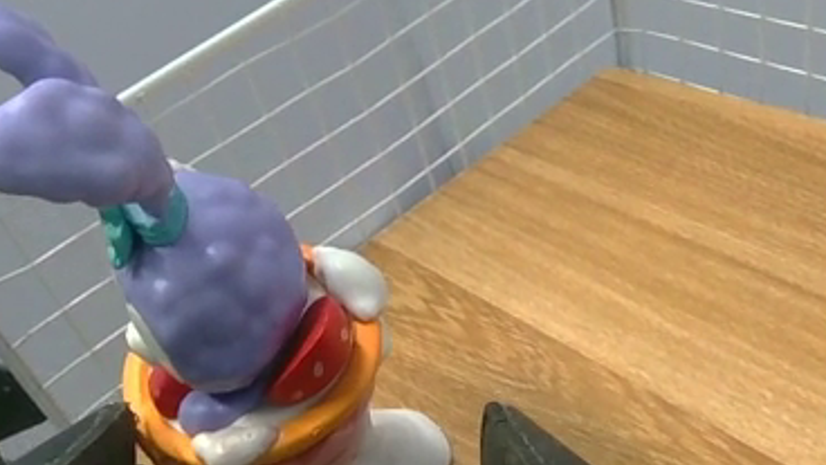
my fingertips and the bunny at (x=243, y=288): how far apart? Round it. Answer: Measured at the fingertips, my distance to the bunny at (x=243, y=288) is 5 centimetres.
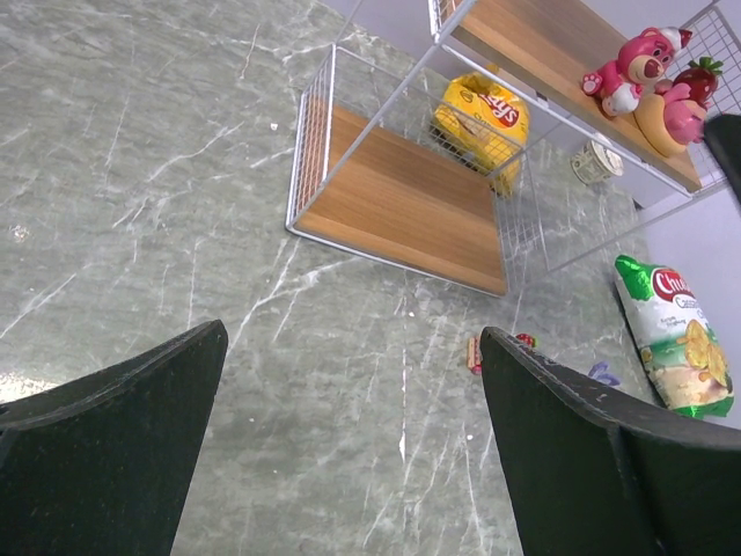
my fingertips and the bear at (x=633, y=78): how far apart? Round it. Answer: Measured at the fingertips, my distance to the bear at (x=633, y=78) is 31 centimetres.
